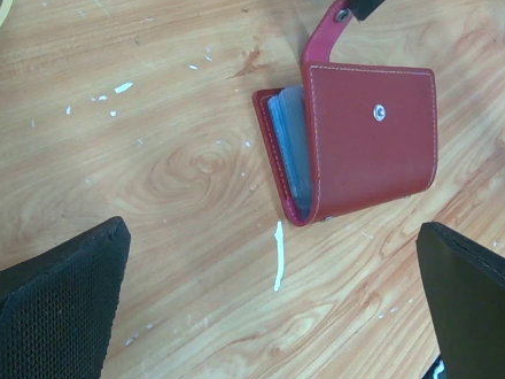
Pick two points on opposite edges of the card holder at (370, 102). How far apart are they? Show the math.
True size ≈ 10.3 cm
Edge pixels: (322, 18), (375, 204)
Apparent size = √((375 − 322)² + (204 − 18)²) = 193 px
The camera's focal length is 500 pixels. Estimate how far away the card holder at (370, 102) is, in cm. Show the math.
Depth = focal length × true size / apparent size = 500 × 10.3 / 193 = 26.7 cm
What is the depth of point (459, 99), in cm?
38.3
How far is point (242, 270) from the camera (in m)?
0.229
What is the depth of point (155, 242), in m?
0.206
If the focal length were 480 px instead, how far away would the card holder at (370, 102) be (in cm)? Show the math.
Depth = focal length × true size / apparent size = 480 × 10.3 / 193 = 25.6 cm
